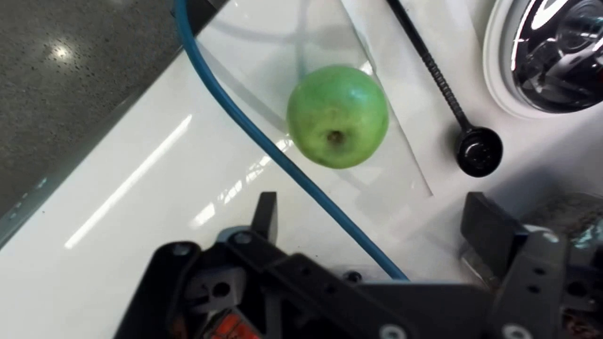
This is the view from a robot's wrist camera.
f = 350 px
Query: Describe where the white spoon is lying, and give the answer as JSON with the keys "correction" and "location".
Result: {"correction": "The spoon is black, not white.", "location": "On the white surface, to the right of the fruit"}
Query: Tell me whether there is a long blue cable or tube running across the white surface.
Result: Yes, a long blue cable or tube runs across the white surface.
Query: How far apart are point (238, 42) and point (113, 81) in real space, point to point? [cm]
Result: 104.5
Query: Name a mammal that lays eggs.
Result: The platypus
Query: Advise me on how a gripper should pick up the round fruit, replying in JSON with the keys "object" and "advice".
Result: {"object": "apple", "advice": "Close the jaws gently around its widest part, using just enough force to stop it slipping without bruising it."}
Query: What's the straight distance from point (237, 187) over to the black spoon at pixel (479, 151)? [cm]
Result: 21.0
